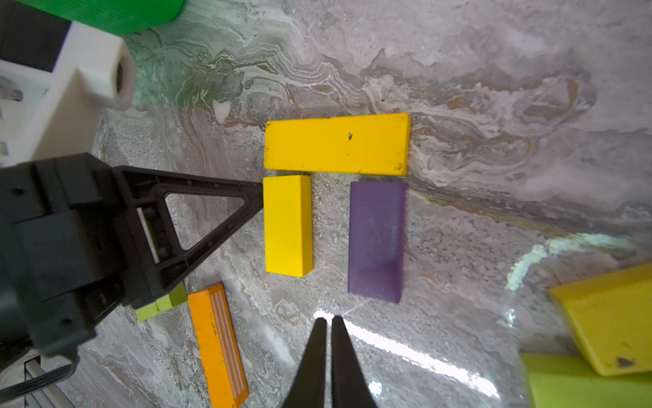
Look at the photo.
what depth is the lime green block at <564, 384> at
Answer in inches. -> Around 3.7 in.
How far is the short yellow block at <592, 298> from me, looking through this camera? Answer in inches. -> About 3.6 in from the camera.
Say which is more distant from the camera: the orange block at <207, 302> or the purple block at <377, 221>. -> The orange block is the farther one.
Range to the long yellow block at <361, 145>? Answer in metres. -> 0.126 m, roughly.
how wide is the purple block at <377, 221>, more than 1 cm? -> yep
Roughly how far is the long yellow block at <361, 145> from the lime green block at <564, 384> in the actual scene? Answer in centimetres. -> That's roughly 13.0 cm.
